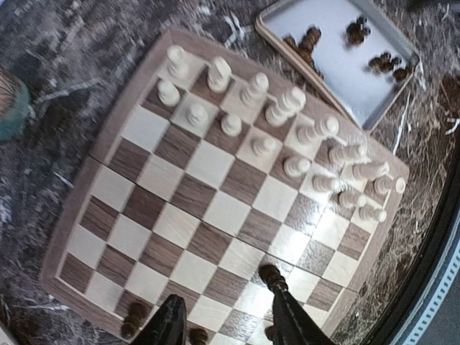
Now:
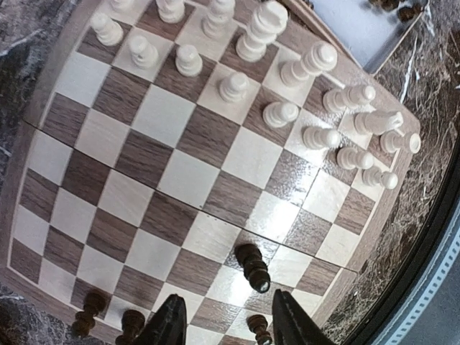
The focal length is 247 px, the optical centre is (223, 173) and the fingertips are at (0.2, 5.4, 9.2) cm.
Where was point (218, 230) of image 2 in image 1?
[248, 253]
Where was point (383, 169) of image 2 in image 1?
[376, 207]
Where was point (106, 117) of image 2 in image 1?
[164, 161]
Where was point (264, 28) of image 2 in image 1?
[288, 106]
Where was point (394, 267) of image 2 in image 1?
[391, 292]
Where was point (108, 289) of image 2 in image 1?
[151, 299]
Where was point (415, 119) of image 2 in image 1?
[404, 165]
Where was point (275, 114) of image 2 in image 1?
[293, 166]
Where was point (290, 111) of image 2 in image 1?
[305, 164]
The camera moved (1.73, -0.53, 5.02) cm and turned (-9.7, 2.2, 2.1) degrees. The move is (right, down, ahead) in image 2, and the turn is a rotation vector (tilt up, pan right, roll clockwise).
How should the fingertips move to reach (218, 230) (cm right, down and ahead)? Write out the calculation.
Match in image 1: (248, 253)
Lens distortion: too large to triangulate
Estimated depth ≈ 15.6 cm
Right of the camera = (x - centre x) * depth / focal length = (218 - 223) * 15.6 / 247 = -0.3 cm
Down from the camera = (y - centre y) * depth / focal length = (230 - 173) * 15.6 / 247 = 3.6 cm
From the fingertips = (right, down, depth) - fingertips = (-0.3, 3.6, 15.6) - (0.2, 5.4, 9.2) = (-0.5, -1.8, 6.4) cm
Would closing now pinch that exact spot? no
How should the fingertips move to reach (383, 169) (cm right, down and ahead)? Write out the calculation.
Match in image 1: (376, 207)
Lens distortion: too large to triangulate
Estimated depth ≈ 16.6 cm
Right of the camera ≈ 12.5 cm
Down from the camera ≈ -0.3 cm
From the fingertips = (right, down, depth) - fingertips = (12.5, -0.3, 16.6) - (0.2, 5.4, 9.2) = (12.3, -5.7, 7.4) cm
Would closing now pinch that exact spot? no
